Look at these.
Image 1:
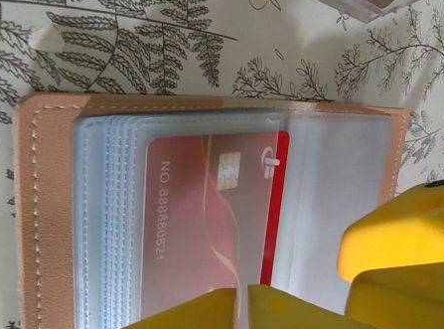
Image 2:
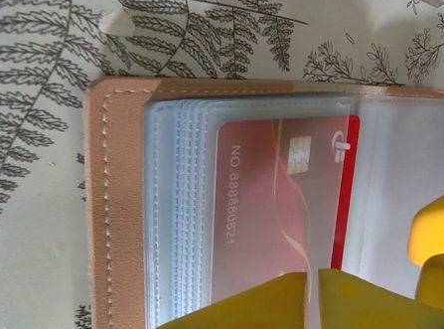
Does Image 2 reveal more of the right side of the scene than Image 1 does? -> no
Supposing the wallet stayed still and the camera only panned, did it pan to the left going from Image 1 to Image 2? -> yes
